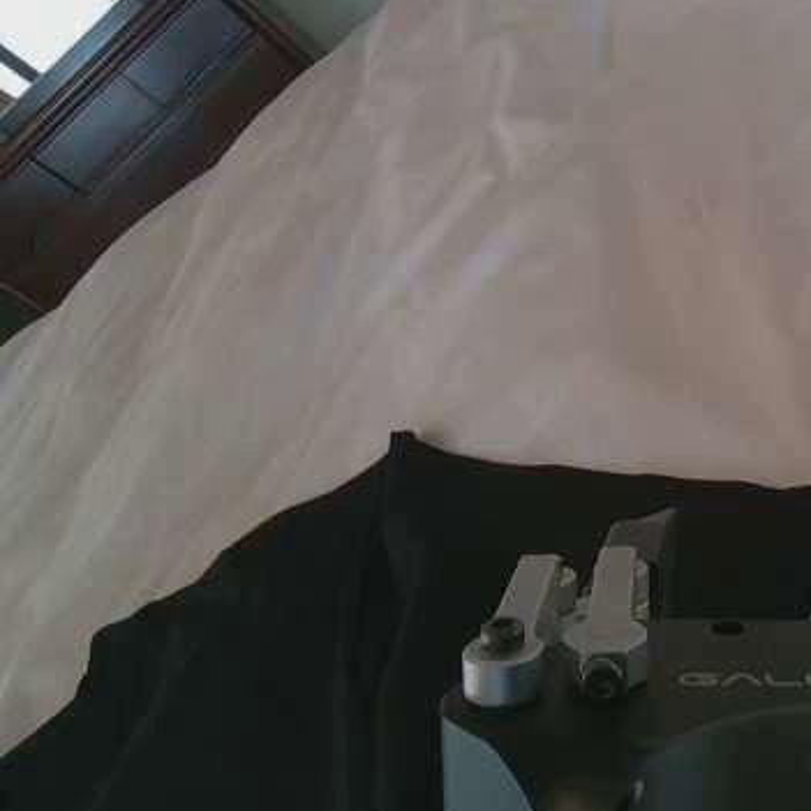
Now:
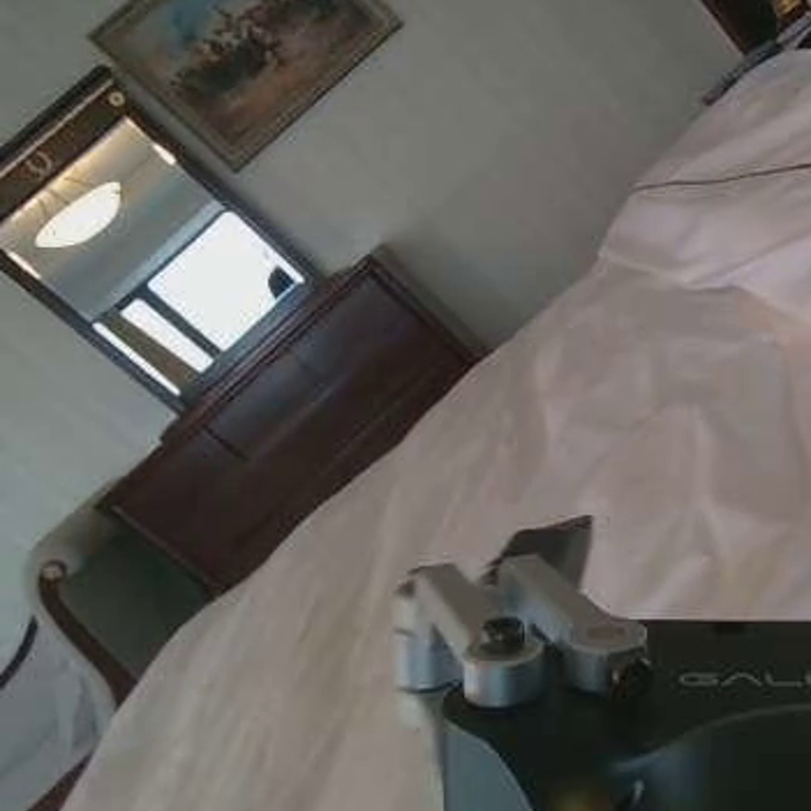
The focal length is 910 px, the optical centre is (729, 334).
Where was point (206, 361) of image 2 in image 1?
[23, 86]
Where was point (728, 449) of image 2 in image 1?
[532, 70]
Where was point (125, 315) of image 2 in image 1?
out of view
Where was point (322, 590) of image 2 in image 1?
[130, 286]
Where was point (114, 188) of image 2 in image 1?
out of view
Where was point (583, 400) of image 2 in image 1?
[395, 56]
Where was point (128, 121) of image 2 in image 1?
out of view
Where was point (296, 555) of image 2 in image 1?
[113, 262]
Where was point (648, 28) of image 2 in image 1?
out of view
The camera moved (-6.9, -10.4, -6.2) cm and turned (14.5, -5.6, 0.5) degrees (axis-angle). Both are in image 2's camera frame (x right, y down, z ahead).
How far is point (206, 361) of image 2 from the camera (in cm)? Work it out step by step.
Match in image 1: (23, 86)
Lens distortion: too large to triangulate
Depth ≈ 319.0 cm
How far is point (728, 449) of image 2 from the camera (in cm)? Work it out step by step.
Match in image 1: (532, 70)
Lens distortion: small
Without the rotation = (532, 70) rotated by (-14.5, 5.6, -0.5) degrees = (628, 311)
Parallax in y = 311 − 449 = -138 px
Pixels from centre = 311 − 334 = -23 px
Depth = (focal length × move down − pixels from centre × move ahead) ÷ parallax = (910 × (-10.4) − (-23) × (-6.2)) ÷ (-138) = (-9464 − 142.6) ÷ (-138) = -9606.6 ÷ (-138) = 69.6 cm
